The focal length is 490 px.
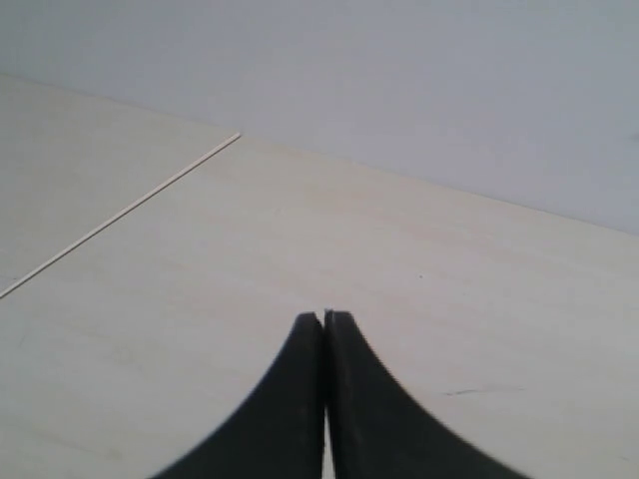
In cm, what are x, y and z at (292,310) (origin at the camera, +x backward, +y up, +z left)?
(-42.4, -8.1, 2.2)

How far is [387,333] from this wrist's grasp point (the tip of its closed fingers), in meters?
0.31

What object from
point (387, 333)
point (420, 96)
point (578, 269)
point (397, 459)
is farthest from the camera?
point (420, 96)

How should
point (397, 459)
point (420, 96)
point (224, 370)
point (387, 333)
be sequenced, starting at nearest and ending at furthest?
1. point (397, 459)
2. point (224, 370)
3. point (387, 333)
4. point (420, 96)

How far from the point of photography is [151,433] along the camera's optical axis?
0.31 m

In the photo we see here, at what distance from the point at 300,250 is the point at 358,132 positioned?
23.2 centimetres

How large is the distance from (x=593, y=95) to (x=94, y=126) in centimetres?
64.1

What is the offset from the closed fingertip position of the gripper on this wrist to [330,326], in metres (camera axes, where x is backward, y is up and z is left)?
(0.012, 0.008, -0.001)

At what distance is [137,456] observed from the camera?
0.978 ft

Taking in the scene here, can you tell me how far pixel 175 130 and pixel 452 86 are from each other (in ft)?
1.31

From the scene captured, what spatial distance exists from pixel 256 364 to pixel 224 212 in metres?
0.22

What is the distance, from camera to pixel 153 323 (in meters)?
0.39

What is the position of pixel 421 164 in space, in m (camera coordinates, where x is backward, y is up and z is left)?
(-0.658, 0.071, -0.139)

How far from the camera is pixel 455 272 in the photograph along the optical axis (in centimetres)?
50.3

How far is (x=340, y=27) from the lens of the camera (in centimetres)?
59.8

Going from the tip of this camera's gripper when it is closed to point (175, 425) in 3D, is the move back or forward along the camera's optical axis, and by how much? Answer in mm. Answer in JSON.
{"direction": "forward", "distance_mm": 198}

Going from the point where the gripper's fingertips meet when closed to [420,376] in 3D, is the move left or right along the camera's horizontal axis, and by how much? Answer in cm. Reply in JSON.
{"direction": "right", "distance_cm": 7.7}

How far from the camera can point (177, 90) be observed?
0.73 metres

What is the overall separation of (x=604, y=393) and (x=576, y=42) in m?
0.35

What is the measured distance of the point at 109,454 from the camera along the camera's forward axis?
0.30 metres

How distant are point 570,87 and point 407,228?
23.4 cm

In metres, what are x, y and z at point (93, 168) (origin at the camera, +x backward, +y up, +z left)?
(-0.601, 0.060, 0.273)

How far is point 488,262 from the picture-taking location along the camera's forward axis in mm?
524

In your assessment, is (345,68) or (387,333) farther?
(345,68)

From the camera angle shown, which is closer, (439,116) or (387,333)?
(387,333)

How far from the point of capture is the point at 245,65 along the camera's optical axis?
2.202 feet
